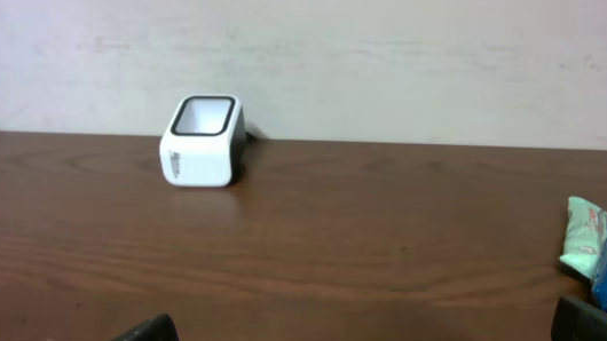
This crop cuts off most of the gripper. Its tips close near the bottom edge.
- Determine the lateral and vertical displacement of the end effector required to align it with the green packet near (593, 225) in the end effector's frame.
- right: 9.3 inches; down: 4.0 inches
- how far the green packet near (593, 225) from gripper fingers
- 14.2 inches
